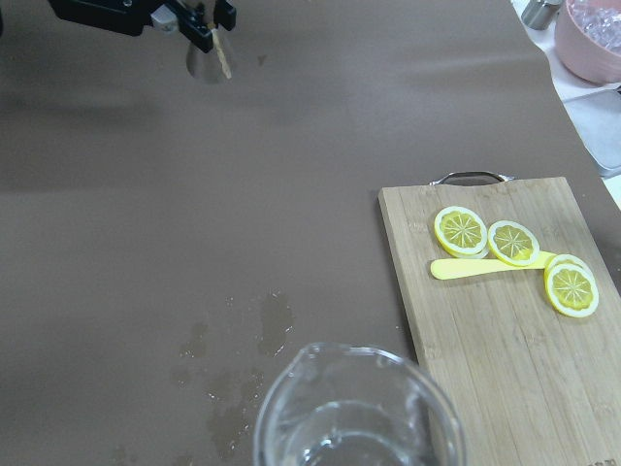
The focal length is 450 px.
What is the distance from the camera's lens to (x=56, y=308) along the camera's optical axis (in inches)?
16.22

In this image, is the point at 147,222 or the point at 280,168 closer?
the point at 147,222

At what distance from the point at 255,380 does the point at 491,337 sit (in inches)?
9.13

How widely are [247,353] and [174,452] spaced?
0.100 meters

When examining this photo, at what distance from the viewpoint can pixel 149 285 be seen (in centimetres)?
43.4

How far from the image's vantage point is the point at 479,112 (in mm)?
604

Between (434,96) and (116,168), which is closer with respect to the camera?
(116,168)

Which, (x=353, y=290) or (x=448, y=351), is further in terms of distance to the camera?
(x=353, y=290)

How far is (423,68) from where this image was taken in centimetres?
62.8

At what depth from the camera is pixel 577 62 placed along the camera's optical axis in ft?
2.527

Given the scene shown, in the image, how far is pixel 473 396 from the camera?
1.352 feet

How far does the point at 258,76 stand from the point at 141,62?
146 mm

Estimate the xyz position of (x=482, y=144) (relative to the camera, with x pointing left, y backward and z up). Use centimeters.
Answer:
(-22.0, -57.8, 11.3)

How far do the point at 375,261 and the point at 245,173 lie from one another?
6.96 inches

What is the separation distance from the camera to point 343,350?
427mm

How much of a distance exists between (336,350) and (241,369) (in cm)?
9.0

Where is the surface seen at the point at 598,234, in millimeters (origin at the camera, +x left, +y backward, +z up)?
(-339, -530, -3)

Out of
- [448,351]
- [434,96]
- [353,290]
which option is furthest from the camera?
[434,96]

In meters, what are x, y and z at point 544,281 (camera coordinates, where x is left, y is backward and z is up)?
(-0.244, -0.469, -0.052)

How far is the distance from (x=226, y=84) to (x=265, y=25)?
125 mm

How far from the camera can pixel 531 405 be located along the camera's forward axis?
0.416 metres

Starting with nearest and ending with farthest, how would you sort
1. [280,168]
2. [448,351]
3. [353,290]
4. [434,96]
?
[448,351], [353,290], [280,168], [434,96]

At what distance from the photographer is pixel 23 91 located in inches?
20.26
